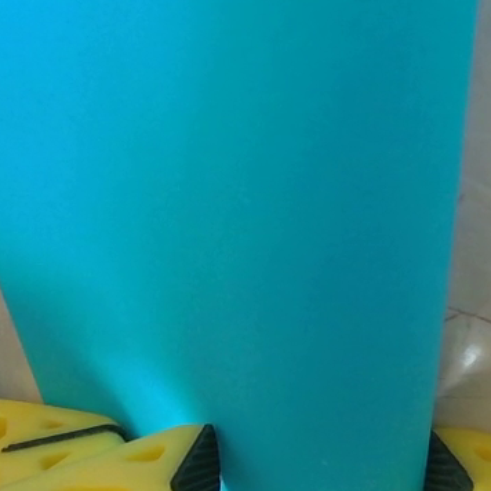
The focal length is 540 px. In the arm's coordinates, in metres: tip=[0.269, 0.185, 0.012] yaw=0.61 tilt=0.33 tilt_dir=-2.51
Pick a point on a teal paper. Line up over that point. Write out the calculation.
Teal paper: pixel (200, 113)
Spot straight below the gripper: (320, 451)
Error right in the picture ≈ -0.017 m
Error up in the picture ≈ 0.057 m
Picture right, in the arm's axes = (cos(yaw), sin(yaw)) = (cos(0.61), sin(0.61)) = (0.820, 0.573)
Picture up, in the arm's axes = (-sin(yaw), cos(yaw)) = (-0.573, 0.820)
Move = error right × picture right + error up × picture up = -0.017 × (0.820, 0.573) + 0.057 × (-0.573, 0.820) = (-0.047, 0.037) m
Target = tip + move = (0.269, 0.185) + (-0.047, 0.037) = (0.222, 0.222) m
Length of the move = √((-0.047)² + 0.037²) = 0.060 m
Lined up already (within 0.02 m)? 0.060 ≥ 0.02, so no
